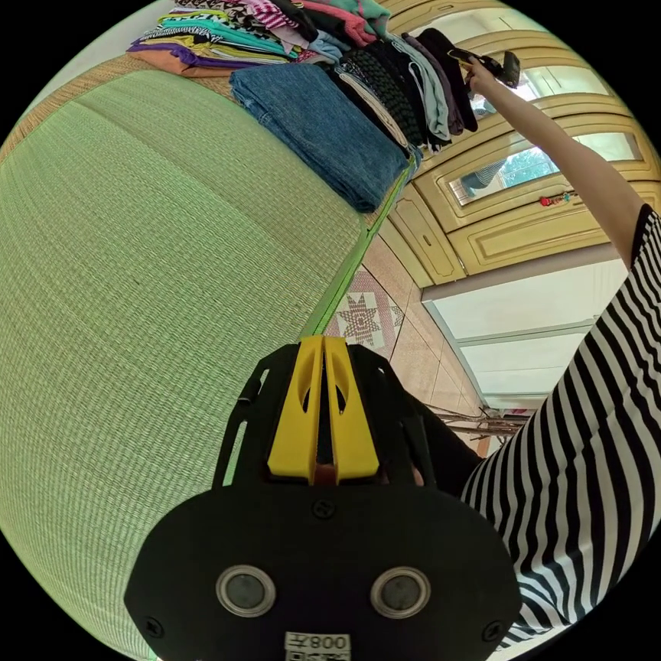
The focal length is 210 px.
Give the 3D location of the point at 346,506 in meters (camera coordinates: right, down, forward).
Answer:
(0.005, 0.046, 0.044)

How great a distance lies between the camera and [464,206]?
3.615 ft

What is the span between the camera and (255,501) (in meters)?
0.044

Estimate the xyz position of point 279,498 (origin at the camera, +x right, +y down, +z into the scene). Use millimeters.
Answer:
(-14, 45, 46)

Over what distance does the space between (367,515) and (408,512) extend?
1.1 centimetres

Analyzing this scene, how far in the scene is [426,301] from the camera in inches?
71.04

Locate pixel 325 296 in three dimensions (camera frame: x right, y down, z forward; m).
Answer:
(-0.009, -0.060, 0.376)

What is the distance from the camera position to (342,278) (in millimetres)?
407

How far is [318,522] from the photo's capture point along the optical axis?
0.133 ft

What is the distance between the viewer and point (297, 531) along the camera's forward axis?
38 millimetres

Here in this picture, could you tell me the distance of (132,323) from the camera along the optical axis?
0.199m

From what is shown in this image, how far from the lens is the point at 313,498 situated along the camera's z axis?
4.6 cm

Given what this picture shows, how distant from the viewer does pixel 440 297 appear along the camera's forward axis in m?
1.712
